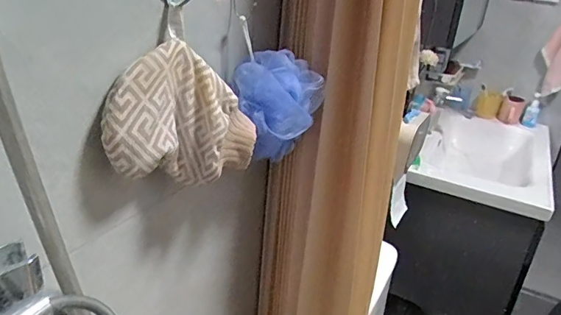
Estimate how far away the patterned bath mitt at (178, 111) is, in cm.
42.8
